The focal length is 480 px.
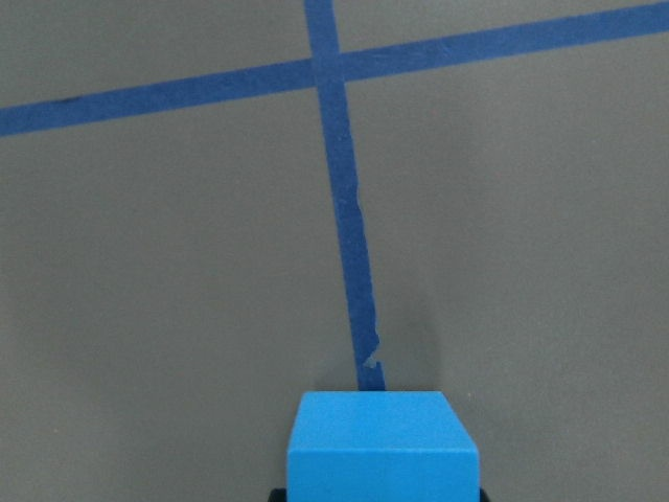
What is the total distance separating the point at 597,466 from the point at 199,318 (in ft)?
0.517

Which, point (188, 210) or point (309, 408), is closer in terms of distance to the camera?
point (309, 408)

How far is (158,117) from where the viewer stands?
174 mm

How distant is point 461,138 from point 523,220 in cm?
3.6

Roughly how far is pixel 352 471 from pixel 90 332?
0.116 m

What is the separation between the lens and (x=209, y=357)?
18.0 cm

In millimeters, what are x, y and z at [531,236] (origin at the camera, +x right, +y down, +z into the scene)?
(70, -4, 172)

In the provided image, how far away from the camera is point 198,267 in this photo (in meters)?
0.178

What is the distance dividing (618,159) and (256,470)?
0.174m

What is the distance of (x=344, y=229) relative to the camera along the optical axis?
0.175m

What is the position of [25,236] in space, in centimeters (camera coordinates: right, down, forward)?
(-11.5, -0.5, 17.9)

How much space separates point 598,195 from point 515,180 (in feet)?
0.097

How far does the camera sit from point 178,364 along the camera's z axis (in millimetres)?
181

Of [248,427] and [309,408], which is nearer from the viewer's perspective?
[309,408]

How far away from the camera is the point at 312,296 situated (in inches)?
6.96

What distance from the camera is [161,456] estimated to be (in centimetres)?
18.4

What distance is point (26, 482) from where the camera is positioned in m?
0.187

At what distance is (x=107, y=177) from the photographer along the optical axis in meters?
0.176

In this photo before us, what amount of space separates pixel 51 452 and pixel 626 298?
22.3cm

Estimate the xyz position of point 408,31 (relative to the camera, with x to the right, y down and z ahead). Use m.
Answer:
(0.026, -0.076, 0.168)

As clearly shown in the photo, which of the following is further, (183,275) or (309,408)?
(183,275)
